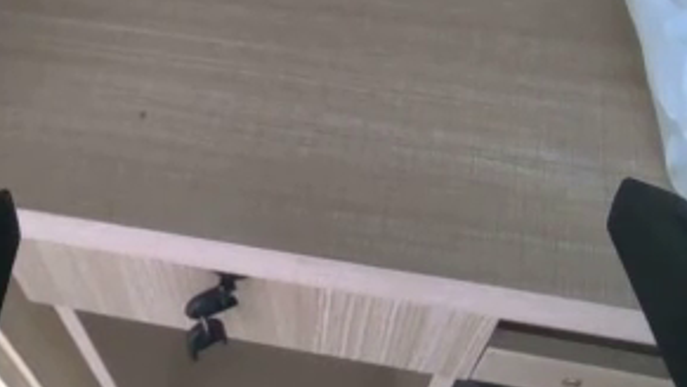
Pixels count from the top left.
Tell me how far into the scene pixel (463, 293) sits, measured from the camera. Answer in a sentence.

In this image, the depth of pixel (463, 293) is roughly 0.377 m.

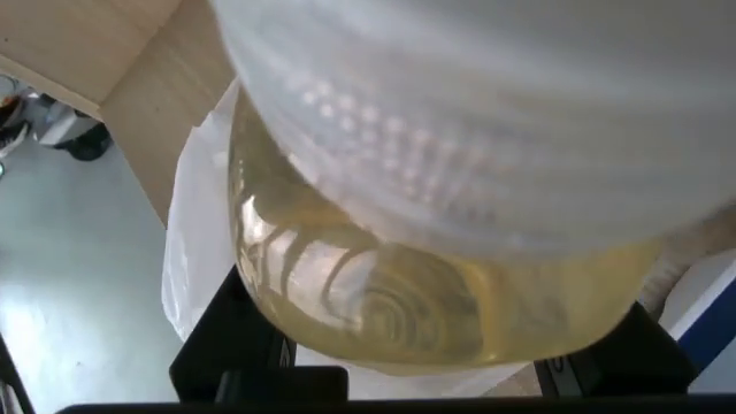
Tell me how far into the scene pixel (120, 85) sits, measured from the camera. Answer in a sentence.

In this image, the depth of pixel (120, 85) is roughly 0.518 m.

